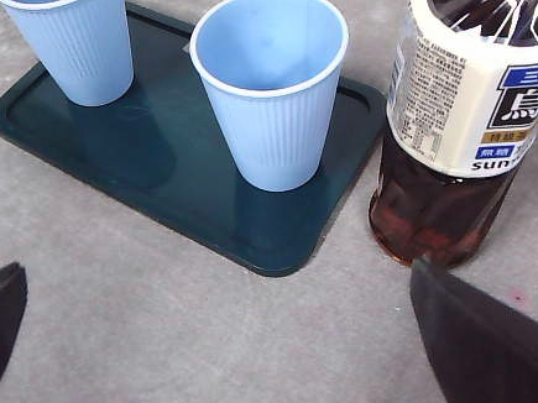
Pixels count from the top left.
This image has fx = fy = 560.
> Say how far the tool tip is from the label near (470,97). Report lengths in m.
about 0.131 m
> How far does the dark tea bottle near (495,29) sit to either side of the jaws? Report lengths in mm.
right: 93 mm
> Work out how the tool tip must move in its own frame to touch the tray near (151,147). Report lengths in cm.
left: 4.7 cm, down: 7.0 cm, forward: 25.7 cm
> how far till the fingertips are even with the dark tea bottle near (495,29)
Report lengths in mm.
about 87 mm
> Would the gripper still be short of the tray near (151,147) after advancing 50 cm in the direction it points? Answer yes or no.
no
